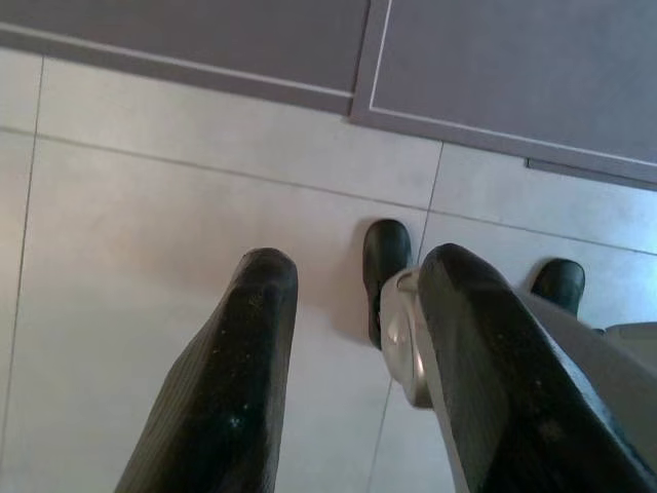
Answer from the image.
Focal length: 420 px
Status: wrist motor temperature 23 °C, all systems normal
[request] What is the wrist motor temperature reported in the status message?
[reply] The wrist motor temperature is 23 °C.
[request] am i right that the spot at (218,92) is further from camera than the spot at (228,366)
[reply] yes
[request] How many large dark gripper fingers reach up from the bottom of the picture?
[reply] There are two large dark gripper fingers.
[request] Along the viewing direction, how far away is the spot at (25,477)? In cm, please. Just the number.
[reply] 65.4
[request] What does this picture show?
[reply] It shows a downward view of a pale tiled floor, with dark gripper fingers in the foreground and grey panels along the top.
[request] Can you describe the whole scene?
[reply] The camera looks down past two dark gripper fingers at a floor of pale tiles with thin dark joints. Flat grey panels with light edge lines run along the top. On the right are two smaller dark, rounded shapes and a silvery-beige object partly hidden behind a finger.
